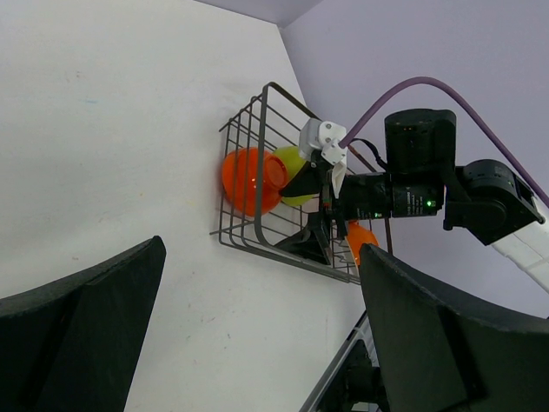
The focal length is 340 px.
the spot at 433,355 distance from lens:
7.9 cm.
the spot at 433,355 ↔ the spot at 344,367 distance:
64.0 cm.
the spot at 108,218 depth:
37.6 cm.
distant one of the spot at 418,332, the spot at 42,257:
The spot at 42,257.
camera range to the spot at 534,31:
58.5 cm.
Euclidean the spot at 534,31–the spot at 108,218:
74.0 cm.
